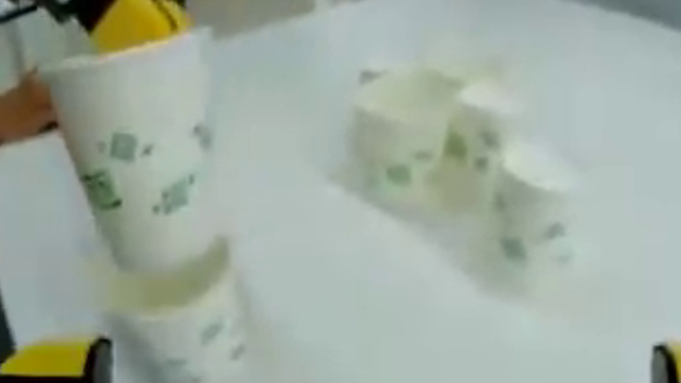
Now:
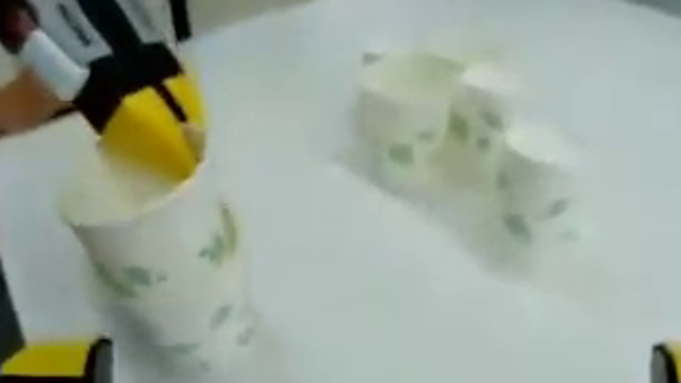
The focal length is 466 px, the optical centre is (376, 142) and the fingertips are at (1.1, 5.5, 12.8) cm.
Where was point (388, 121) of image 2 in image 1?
[385, 140]
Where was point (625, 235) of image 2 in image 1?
[622, 254]
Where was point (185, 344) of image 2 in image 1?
[176, 360]
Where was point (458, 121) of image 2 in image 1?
[456, 140]
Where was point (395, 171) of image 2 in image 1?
[392, 192]
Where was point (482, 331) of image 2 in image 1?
[477, 353]
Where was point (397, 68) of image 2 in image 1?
[395, 87]
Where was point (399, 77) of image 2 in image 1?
[397, 96]
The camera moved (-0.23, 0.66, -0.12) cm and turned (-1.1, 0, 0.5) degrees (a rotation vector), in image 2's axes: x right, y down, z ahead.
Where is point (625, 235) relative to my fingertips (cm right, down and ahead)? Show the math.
In image 1: (622, 254)
Lens distortion: too large to triangulate
Estimated depth ≈ 30.2 cm
Right of the camera ≈ 18.2 cm
Down from the camera ≈ 6.8 cm
From the fingertips = (right, down, depth) − fingertips = (18.2, 6.8, 30.2) − (1.1, 5.5, 12.8) = (17.1, 1.3, 17.4) cm
Is that point where the fingertips would close? no
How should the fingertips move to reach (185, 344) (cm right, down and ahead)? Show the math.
In image 1: (176, 360)
Lens distortion: too large to triangulate
Estimated depth ≈ 19.3 cm
Right of the camera ≈ -9.1 cm
Down from the camera ≈ 9.6 cm
From the fingertips = (right, down, depth) − fingertips = (-9.1, 9.6, 19.3) − (1.1, 5.5, 12.8) = (-10.2, 4.1, 6.5) cm
Is that point where the fingertips would close? no
